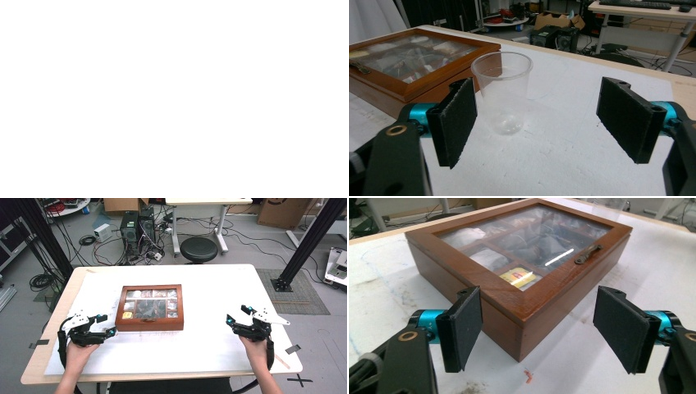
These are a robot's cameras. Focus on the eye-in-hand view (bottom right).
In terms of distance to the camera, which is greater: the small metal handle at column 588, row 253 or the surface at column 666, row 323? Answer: The small metal handle at column 588, row 253 is more distant.
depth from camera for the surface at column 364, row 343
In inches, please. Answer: I'd estimate 7 in.
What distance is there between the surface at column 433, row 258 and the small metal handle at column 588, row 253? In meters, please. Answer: Around 0.17 m.
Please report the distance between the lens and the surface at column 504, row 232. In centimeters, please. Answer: I'd say 25 cm.
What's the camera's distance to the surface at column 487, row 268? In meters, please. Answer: Somewhere near 0.18 m.
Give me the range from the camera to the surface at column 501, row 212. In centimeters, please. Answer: About 29 cm.
